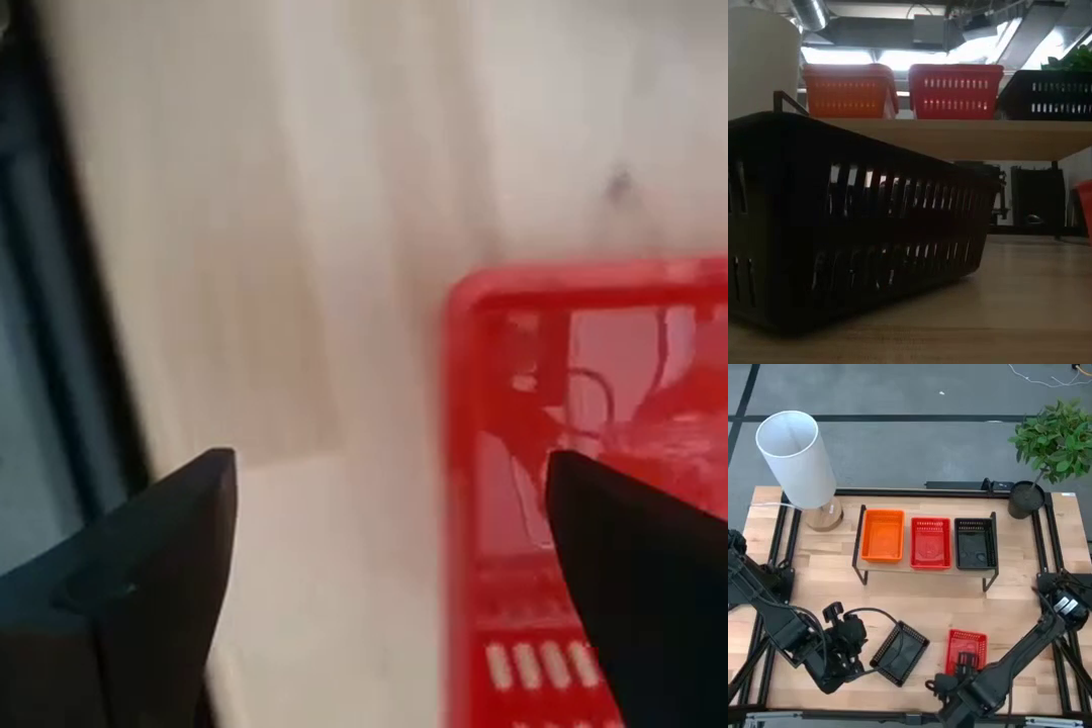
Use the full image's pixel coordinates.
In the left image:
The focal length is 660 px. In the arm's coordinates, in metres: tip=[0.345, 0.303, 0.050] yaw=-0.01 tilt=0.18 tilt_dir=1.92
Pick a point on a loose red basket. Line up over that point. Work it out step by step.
Loose red basket: pixel (703, 445)
Going straight down, the gripper lands at: (394, 396)
Error right in the picture: about 0.077 m
Error up in the picture: about -0.011 m
Picture right, in the arm's axes = (cos(yaw), sin(yaw)) = (cos(-0.01), sin(-0.01)) = (1.000, -0.010)
Picture up, in the arm's axes = (-sin(yaw), cos(yaw)) = (0.010, 1.000)
Move = error right * picture right + error up * picture up = 0.077 * (1.000, -0.010) + (-0.011) * (0.010, 1.000) = (0.077, -0.012) m
Goal = tip + move = (0.345, 0.303) + (0.077, -0.012) = (0.422, 0.291) m
Distance to move = sqrt(0.077^2 + (-0.012)^2) = 0.078 m
Lined up already (within 0.02 m)? 0.078 >= 0.02, so no
